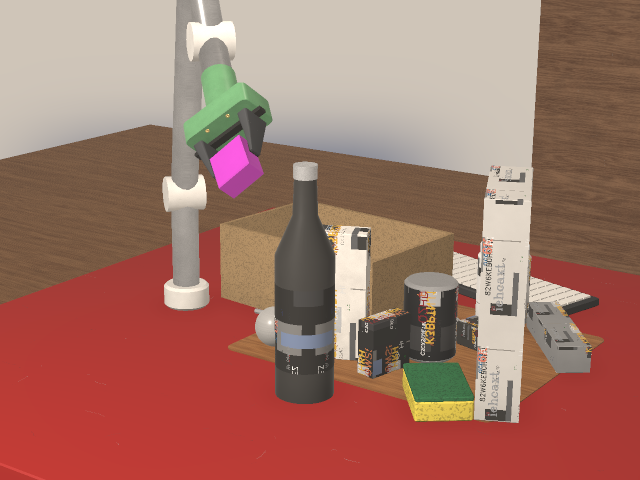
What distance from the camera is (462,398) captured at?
1498 mm

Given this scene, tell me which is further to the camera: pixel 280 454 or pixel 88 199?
pixel 88 199

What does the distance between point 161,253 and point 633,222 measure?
2.735m

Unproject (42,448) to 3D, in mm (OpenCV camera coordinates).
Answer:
(-322, 242, 1431)

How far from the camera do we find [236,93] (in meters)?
1.523

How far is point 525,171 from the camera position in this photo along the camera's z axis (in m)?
1.566

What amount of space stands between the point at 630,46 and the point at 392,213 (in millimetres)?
1840

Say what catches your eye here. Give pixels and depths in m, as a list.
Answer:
- box [503,293]: 1.460 m

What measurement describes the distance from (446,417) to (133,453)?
379 millimetres

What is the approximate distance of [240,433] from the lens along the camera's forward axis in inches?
58.00

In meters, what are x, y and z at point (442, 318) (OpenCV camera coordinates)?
(0.165, 0.106, 1.665)

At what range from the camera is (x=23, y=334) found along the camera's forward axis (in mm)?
1783

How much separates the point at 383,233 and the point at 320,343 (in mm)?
447

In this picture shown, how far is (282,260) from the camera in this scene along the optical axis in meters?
1.514

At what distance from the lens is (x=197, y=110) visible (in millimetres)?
1777

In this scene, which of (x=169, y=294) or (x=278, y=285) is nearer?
(x=278, y=285)

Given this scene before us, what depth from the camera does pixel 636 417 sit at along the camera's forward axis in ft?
5.006

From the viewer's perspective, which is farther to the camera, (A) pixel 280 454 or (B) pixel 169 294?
(B) pixel 169 294
